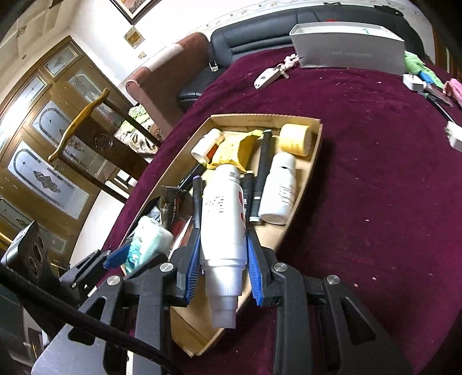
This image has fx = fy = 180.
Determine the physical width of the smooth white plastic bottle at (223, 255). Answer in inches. 1.0 inches
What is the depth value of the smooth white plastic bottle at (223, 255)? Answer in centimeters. 9.4 centimeters
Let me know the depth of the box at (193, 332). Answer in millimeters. 153 millimeters
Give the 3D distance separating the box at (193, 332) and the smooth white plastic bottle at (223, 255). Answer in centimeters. 14.3 centimeters
